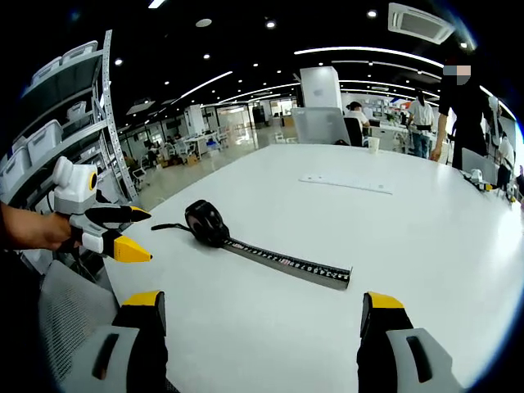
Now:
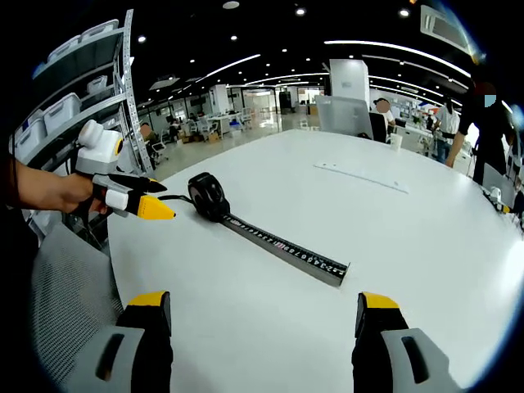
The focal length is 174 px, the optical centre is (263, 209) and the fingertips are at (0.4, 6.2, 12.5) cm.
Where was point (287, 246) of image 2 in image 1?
[292, 262]
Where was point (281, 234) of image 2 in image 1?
[282, 251]
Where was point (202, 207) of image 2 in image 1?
[202, 234]
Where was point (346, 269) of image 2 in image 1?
[350, 273]
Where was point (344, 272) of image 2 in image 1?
[348, 276]
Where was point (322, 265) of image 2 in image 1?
[327, 274]
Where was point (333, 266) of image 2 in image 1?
[337, 272]
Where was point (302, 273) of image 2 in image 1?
[308, 283]
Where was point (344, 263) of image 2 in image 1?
[347, 268]
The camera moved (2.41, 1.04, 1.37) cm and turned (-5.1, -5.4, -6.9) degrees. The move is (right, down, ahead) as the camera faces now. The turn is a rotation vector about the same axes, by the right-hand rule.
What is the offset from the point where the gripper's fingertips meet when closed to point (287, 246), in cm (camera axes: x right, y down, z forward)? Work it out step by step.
In image 1: (292, 262)
Lens distortion: small
With the camera's turn undone = (292, 262) rotated by (5.1, 5.4, 6.9) degrees = (303, 250)
Disparity in x = 303 − 287 = 16 px
Pixels from centre = 303 − 263 = 40 px
Depth = (focal length × move right − pixels from centre × move ahead) ÷ disparity = (174 × 2.41 − 40 × 1.37) ÷ 16 = (419.34 − 54.8) ÷ 16 = 364.54 ÷ 16 = 22.8 cm
Right of the camera ≈ 3.2 cm
Down from the camera ≈ 5.0 cm
Offset = (right, down, depth) − fingertips = (3.2, 5.0, 22.8) − (0.4, 6.2, 12.5) = (2.8, -1.2, 10.3) cm
Between the fingers? no
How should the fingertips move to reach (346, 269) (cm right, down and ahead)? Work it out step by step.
In image 1: (350, 273)
Lens distortion: too large to triangulate
Estimated depth ≈ 18.7 cm
Right of the camera ≈ 10.2 cm
Down from the camera ≈ 7.4 cm
Offset = (right, down, depth) − fingertips = (10.2, 7.4, 18.7) − (0.4, 6.2, 12.5) = (9.8, 1.2, 6.2) cm
Between the fingers? no
